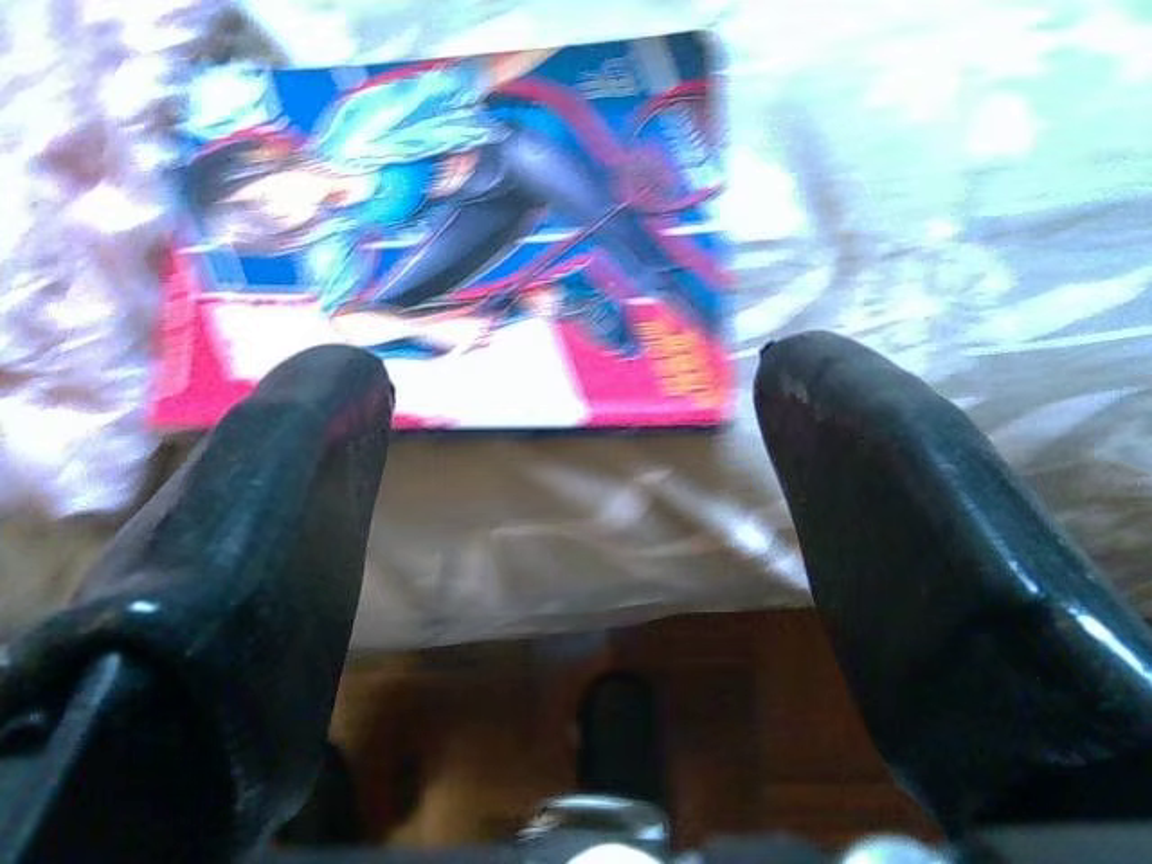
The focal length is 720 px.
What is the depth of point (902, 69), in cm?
28.1
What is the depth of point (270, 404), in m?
0.072
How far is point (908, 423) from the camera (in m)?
0.068
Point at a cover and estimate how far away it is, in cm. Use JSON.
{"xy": [490, 220], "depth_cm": 26.7}
